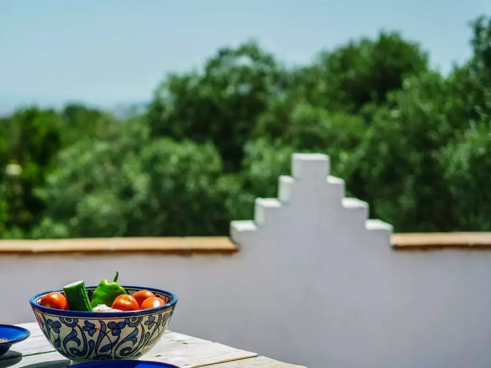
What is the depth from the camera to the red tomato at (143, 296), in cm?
189.2
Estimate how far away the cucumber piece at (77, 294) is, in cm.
177.4
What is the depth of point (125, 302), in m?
1.755
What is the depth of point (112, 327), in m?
1.721
